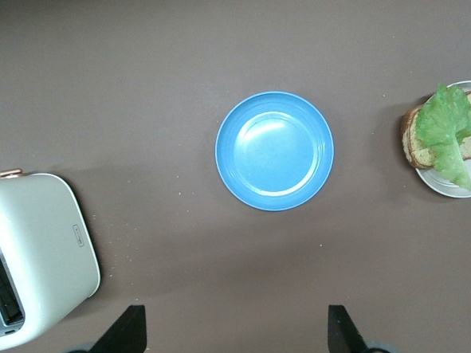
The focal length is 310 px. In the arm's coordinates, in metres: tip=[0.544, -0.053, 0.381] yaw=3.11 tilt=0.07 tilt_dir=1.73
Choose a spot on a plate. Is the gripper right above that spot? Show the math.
Plate: at (273, 139)
Where the gripper would land: (248, 197)
Offset right in the image ~ 0.045 m
Offset up in the image ~ 0.096 m
Image right, in the arm's axes = (cos(yaw), sin(yaw)) = (cos(3.11), sin(3.11)) = (-1.000, 0.032)
Image up, in the arm's axes = (-sin(yaw), cos(yaw)) = (-0.032, -1.000)
Move = offset right * image right + offset up * image up = 0.045 * (-1.000, 0.032) + 0.096 * (-0.032, -1.000) = (-0.048, -0.095) m
Target = tip + move = (0.544, -0.053) + (-0.048, -0.095) = (0.496, -0.148) m
Length of the move = sqrt((-0.048)**2 + (-0.095)**2) = 0.106 m
Lined up (within 0.02 m)? 0.106 >= 0.02, so no
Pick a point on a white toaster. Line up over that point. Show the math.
White toaster: at (50, 267)
Where the gripper would land: (248, 197)
Offset right in the image ~ -0.275 m
Offset up in the image ~ -0.072 m
Image right, in the arm's axes = (cos(yaw), sin(yaw)) = (cos(3.11), sin(3.11)) = (-1.000, 0.032)
Image up, in the arm's axes = (-sin(yaw), cos(yaw)) = (-0.032, -1.000)
Move = offset right * image right + offset up * image up = -0.275 * (-1.000, 0.032) + (-0.072) * (-0.032, -1.000) = (0.277, 0.063) m
Target = tip + move = (0.544, -0.053) + (0.277, 0.063) = (0.821, 0.010) m
Length of the move = sqrt(0.277**2 + 0.063**2) = 0.284 m
Already lined up (within 0.02 m)? 0.284 >= 0.02, so no
